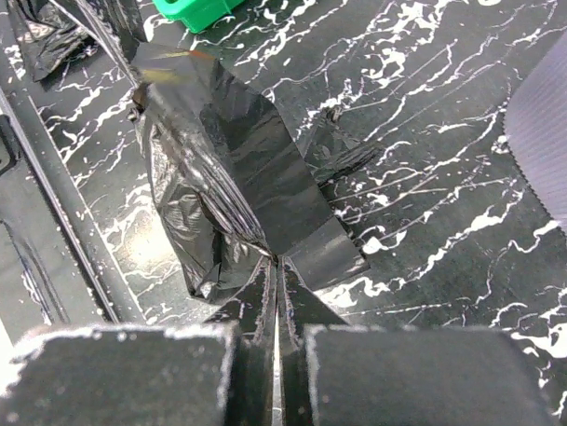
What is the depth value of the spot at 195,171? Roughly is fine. 140 mm
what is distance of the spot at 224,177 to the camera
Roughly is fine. 138 mm
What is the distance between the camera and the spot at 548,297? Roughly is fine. 339 mm
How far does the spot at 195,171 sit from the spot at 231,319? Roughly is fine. 73 mm
